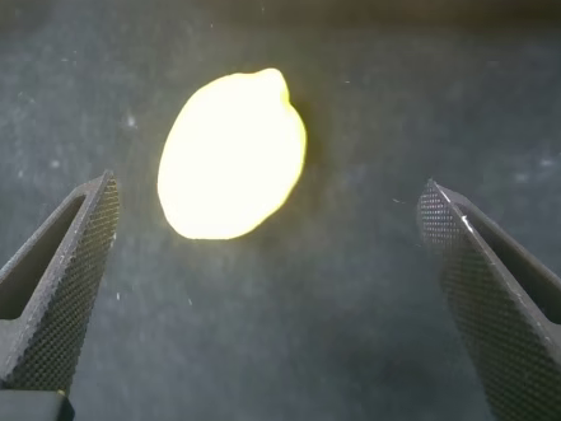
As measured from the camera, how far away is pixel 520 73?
0.219m

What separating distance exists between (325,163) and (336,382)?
13.6 cm

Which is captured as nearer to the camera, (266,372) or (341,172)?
(341,172)

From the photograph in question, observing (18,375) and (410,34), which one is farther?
(410,34)

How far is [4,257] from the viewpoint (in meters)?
0.243

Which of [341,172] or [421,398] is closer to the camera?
[341,172]

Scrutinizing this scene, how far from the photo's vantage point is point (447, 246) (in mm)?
118

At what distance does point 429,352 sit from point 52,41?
0.281 metres

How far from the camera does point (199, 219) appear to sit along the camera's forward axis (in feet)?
0.648

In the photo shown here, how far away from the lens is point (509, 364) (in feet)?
0.296

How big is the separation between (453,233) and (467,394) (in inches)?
7.54

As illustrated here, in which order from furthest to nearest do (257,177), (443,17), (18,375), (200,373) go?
(200,373), (443,17), (257,177), (18,375)

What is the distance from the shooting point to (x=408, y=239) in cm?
24.0

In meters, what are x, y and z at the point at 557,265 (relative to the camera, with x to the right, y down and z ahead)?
(0.150, 0.030, 0.241)

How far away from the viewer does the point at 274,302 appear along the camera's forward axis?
0.249 meters

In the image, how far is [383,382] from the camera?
26.0cm

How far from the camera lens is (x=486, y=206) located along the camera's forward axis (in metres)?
0.235

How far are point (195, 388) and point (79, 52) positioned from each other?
21.5cm

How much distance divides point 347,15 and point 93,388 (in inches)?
10.77

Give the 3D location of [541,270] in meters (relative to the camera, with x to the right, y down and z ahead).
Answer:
(0.057, 0.013, 0.098)

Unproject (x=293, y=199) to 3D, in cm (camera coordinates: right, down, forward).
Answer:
(0.6, -0.6, 23.5)

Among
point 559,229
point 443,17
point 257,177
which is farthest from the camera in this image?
point 559,229

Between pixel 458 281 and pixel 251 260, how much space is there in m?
0.146
